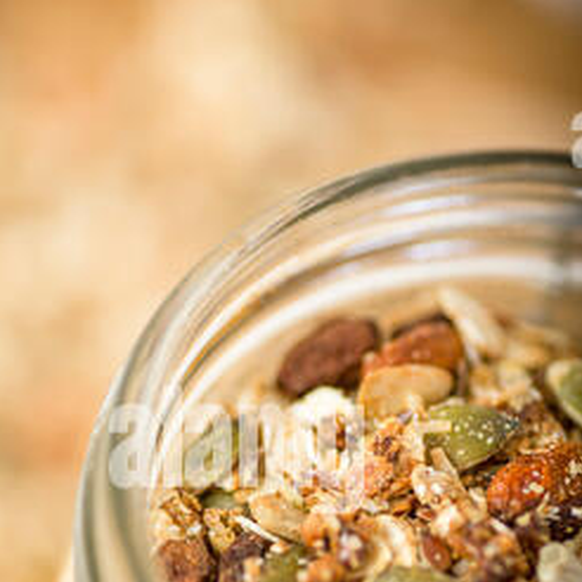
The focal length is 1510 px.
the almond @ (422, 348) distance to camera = 17.5 cm
